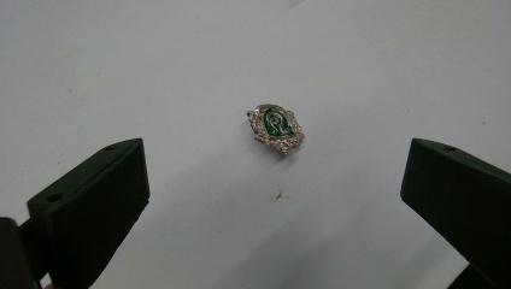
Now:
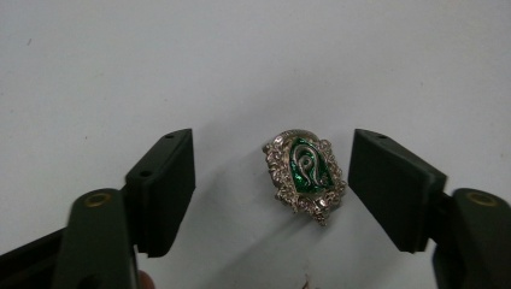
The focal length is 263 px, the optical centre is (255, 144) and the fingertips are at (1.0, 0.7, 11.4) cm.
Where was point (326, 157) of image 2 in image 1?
[289, 119]
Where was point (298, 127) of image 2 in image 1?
[271, 102]
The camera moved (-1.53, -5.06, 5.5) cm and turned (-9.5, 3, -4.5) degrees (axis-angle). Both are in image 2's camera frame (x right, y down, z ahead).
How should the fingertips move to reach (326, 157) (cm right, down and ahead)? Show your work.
In image 1: (289, 119)
Lens distortion: small
Corrected for the turn = (289, 119) rotated by (9.5, -3, 4.5) degrees = (279, 76)
Parallax in y = 76 - 157 = -81 px
Pixels from centre = 76 - 144 = -68 px
Depth = (focal length * move down - pixels from centre * move ahead) / parallax = (263 * (-5.06) - (-68) * 5.5) / (-81) = (-1330.78 - (-374)) / (-81) = -956.78 / (-81) = 11.8 cm
Right of the camera = (x - centre x) * depth / focal length = (326 - 255) * 11.8 / 263 = 3.2 cm
Down from the camera = (y - centre y) * depth / focal length = (157 - 144) * 11.8 / 263 = 0.6 cm
Offset = (right, down, depth) - fingertips = (3.2, 0.6, 11.8) - (1.0, 0.7, 11.4) = (2.2, -0.1, 0.4) cm
If I closed now, would that point be between the fingertips? maybe
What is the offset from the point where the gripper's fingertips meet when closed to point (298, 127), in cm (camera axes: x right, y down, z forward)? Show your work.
In image 1: (271, 102)
Lens distortion: small
Corrected for the turn = (271, 102) rotated by (9.5, -3, 4.5) degrees = (263, 57)
Parallax in y = 57 - 127 = -70 px
Pixels from centre = 57 - 144 = -87 px
Depth = (focal length * move down - pixels from centre * move ahead) / parallax = (263 * (-5.06) - (-87) * 5.5) / (-70) = (-1330.78 - (-478.5)) / (-70) = -852.28 / (-70) = 12.2 cm
Right of the camera = (x - centre x) * depth / focal length = (298 - 255) * 12.2 / 263 = 2.0 cm
Down from the camera = (y - centre y) * depth / focal length = (127 - 144) * 12.2 / 263 = -0.8 cm
Offset = (right, down, depth) - fingertips = (2.0, -0.8, 12.2) - (1.0, 0.7, 11.4) = (1.0, -1.5, 0.8) cm
If I closed now, would that point be between the fingertips? maybe
